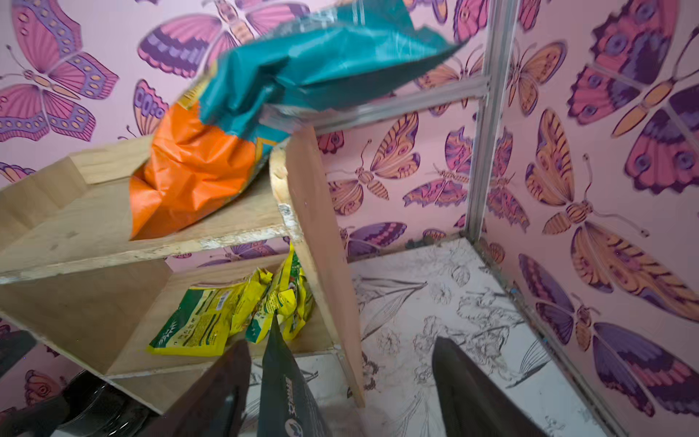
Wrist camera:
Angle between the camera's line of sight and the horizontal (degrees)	37 deg
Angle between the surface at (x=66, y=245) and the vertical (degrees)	88 deg
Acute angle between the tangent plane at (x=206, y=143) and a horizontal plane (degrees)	72 deg
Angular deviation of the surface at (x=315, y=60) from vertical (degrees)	4 deg
